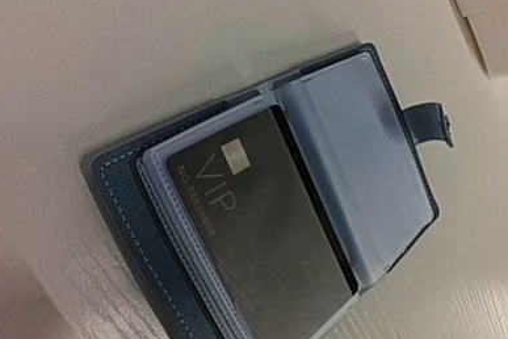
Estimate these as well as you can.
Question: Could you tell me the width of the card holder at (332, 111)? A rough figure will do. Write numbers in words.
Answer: four inches

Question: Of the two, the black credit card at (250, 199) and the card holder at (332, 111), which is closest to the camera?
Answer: the black credit card

